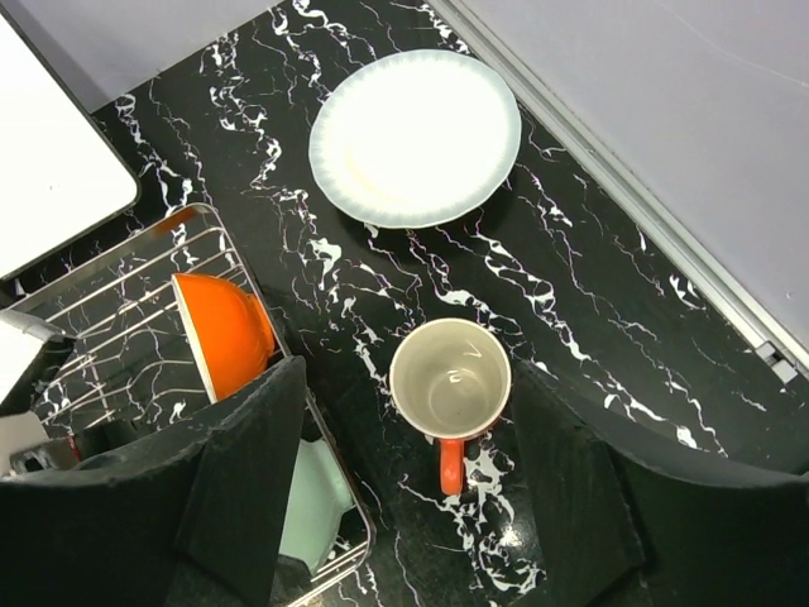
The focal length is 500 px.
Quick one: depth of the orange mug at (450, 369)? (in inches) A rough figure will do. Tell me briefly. Measured from the camera, the orange mug at (450, 369) is 15 in away.
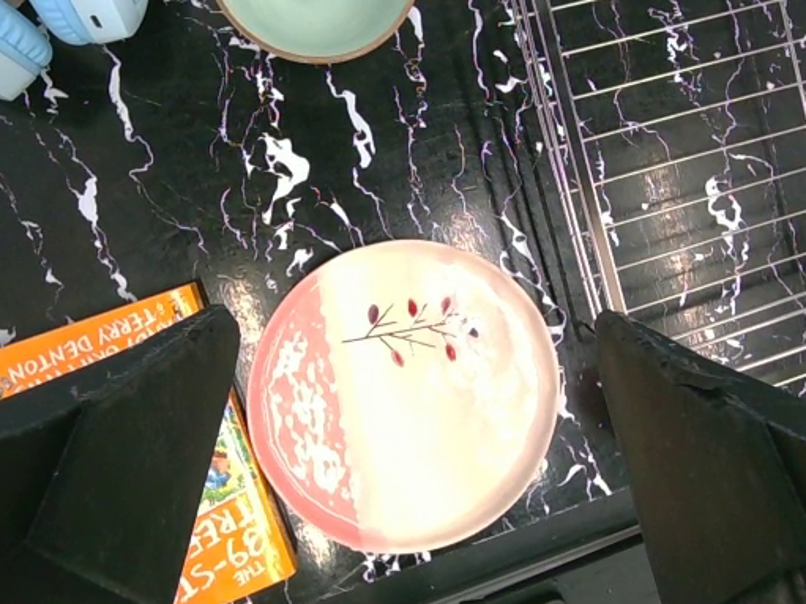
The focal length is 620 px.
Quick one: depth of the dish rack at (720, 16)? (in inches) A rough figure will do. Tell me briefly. Measured from the camera, the dish rack at (720, 16) is 18 in away.
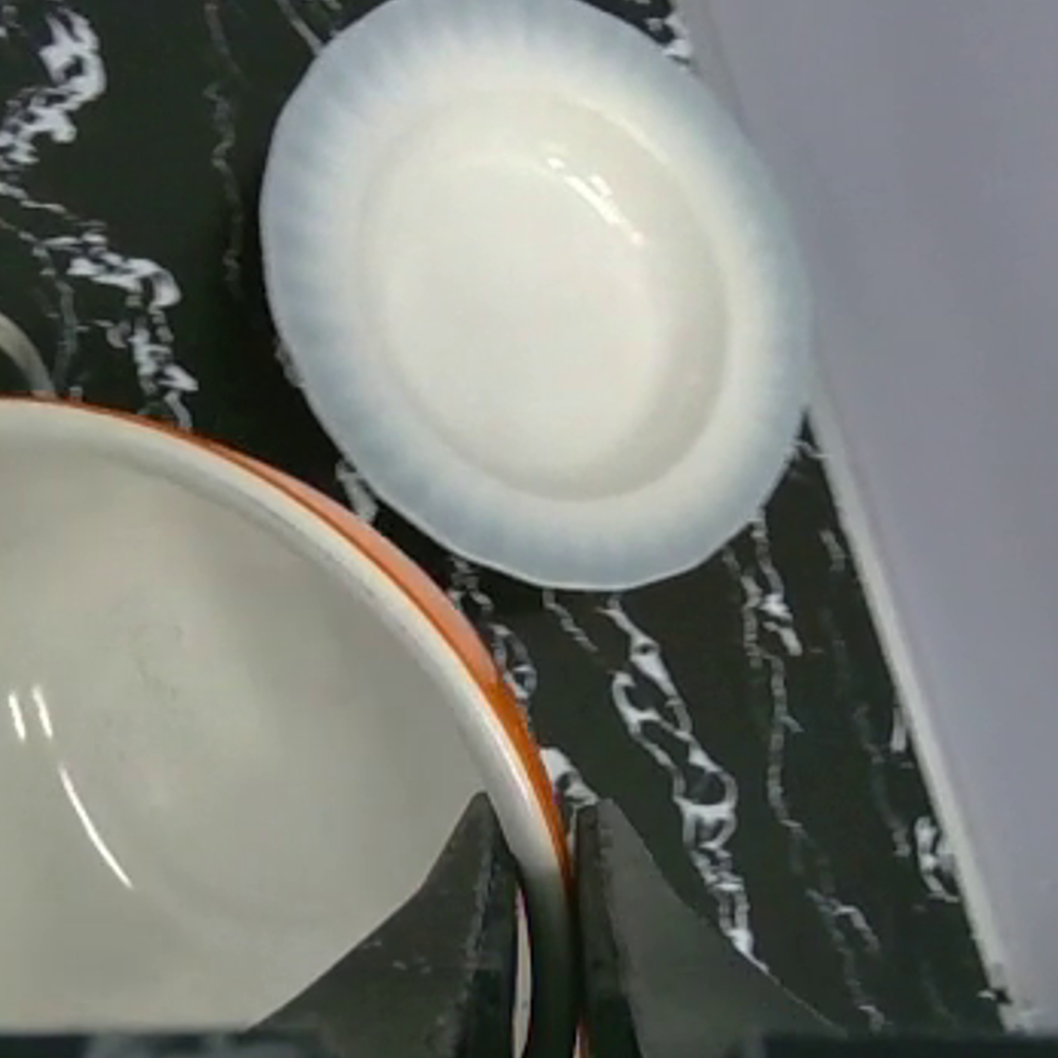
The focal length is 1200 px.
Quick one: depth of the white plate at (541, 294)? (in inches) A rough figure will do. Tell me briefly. Measured from the camera, the white plate at (541, 294) is 17 in away.
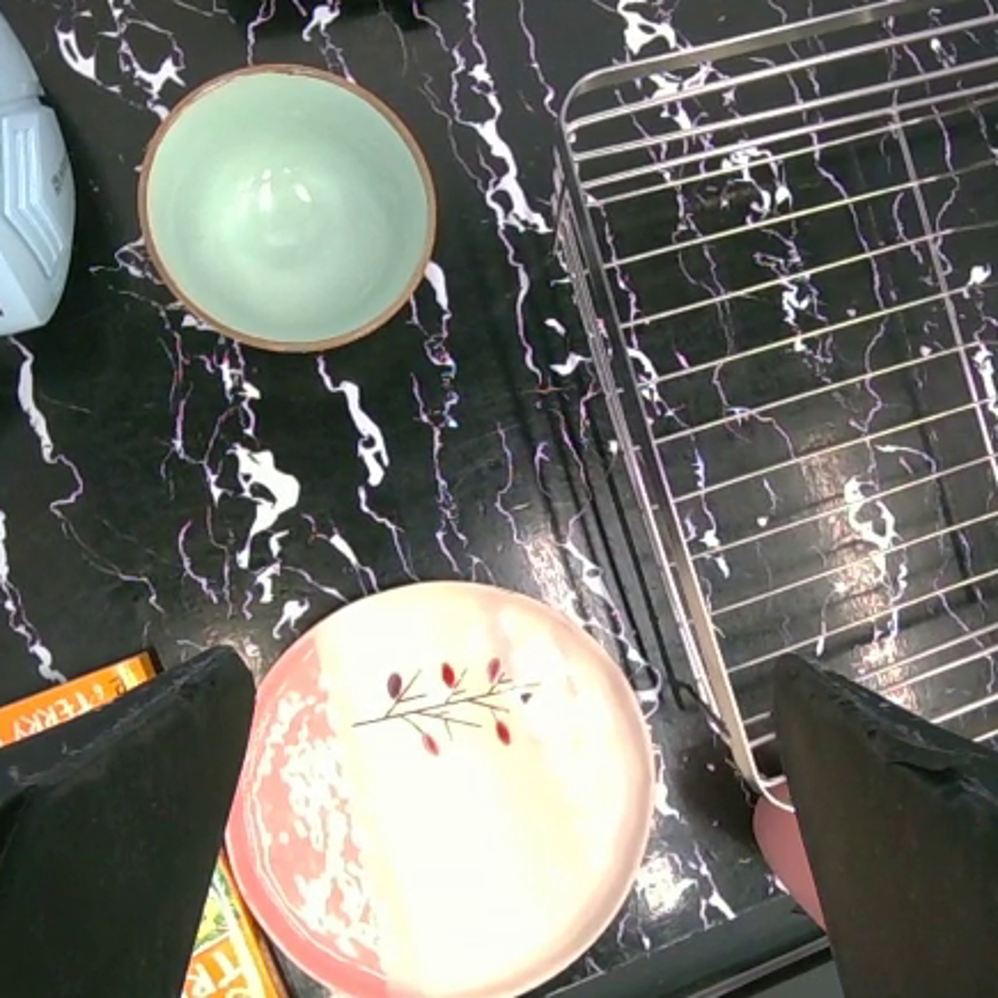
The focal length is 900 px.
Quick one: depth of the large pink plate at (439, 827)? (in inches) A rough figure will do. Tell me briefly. Measured from the camera, the large pink plate at (439, 827) is 17 in away.
